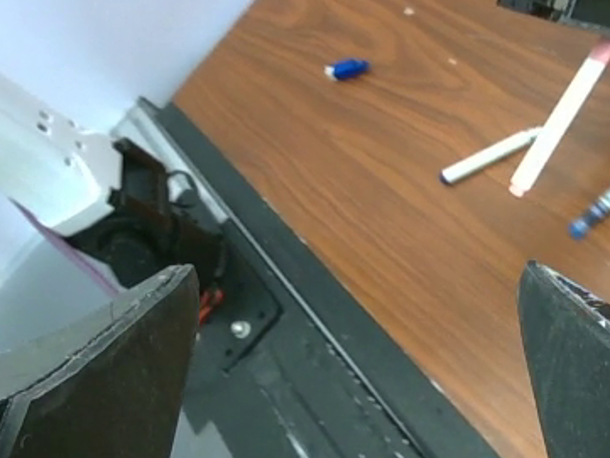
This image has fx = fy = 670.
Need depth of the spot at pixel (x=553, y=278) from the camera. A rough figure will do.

13 centimetres

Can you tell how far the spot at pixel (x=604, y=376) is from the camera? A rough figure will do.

10 centimetres

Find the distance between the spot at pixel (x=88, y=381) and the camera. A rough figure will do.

9 centimetres

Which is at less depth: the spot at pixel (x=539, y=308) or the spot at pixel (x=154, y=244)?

the spot at pixel (x=539, y=308)

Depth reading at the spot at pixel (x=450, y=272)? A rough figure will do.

46 centimetres

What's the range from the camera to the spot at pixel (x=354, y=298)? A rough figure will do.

50 centimetres

